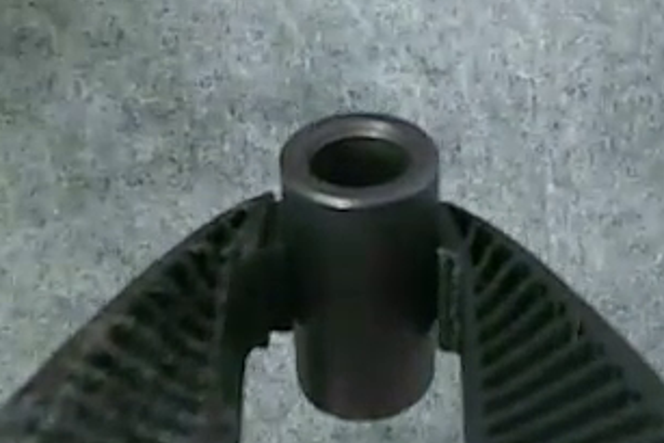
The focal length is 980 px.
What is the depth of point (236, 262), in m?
0.11
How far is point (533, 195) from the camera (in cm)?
27.2
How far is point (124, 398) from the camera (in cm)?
9.2
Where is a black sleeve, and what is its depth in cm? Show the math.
Pixel: (360, 323)
Edge pixels: (360, 113), (367, 419)
Apparent size = √((367 - 360)² + (419 - 113)²) = 306 px
Real size ≈ 4.2 cm
Depth = focal length × real size / apparent size = 980 × 4.2 / 306 = 13.5 cm
